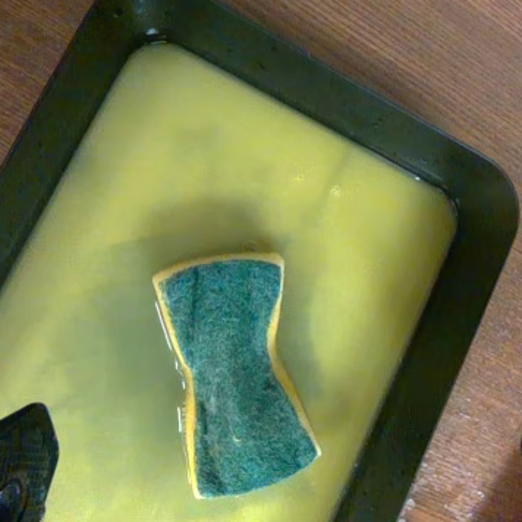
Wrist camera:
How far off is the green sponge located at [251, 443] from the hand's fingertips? 98 mm
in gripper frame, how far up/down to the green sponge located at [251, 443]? down: 73 mm
